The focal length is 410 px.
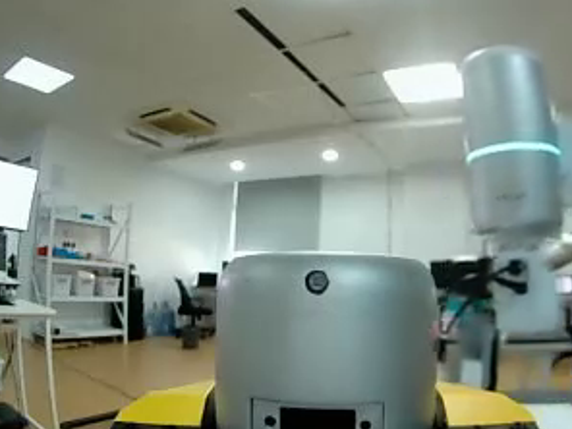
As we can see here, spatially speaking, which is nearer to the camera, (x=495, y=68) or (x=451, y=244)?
(x=495, y=68)

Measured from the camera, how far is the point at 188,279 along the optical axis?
6155 mm

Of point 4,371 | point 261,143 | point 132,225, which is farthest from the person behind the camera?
point 132,225

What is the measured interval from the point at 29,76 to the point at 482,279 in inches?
159.84

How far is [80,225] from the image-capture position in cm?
480.9

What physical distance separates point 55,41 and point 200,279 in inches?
171.93

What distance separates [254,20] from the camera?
2548 mm

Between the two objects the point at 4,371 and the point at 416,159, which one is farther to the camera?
the point at 416,159

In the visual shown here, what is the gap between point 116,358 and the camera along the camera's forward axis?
3842 mm

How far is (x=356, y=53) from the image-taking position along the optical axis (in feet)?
9.582

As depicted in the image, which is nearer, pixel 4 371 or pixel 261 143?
pixel 4 371

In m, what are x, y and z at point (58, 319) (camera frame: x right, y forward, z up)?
(-2.759, 4.276, -1.249)

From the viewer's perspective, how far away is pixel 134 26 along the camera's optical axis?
2.613 m

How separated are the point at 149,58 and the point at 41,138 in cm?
238.4

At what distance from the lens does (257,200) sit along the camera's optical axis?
6331mm

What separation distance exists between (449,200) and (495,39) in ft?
9.367

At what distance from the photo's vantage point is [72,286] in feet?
13.787

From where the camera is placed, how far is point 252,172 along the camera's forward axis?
5964 millimetres

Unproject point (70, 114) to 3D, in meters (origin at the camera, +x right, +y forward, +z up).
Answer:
(-2.514, 4.170, 1.124)

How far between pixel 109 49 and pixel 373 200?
3.885 meters

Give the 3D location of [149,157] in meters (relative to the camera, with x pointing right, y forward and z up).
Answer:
(-1.973, 5.642, 0.808)

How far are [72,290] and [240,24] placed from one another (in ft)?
11.289

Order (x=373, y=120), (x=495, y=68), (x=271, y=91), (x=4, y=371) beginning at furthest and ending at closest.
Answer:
(x=373, y=120) > (x=271, y=91) > (x=4, y=371) > (x=495, y=68)
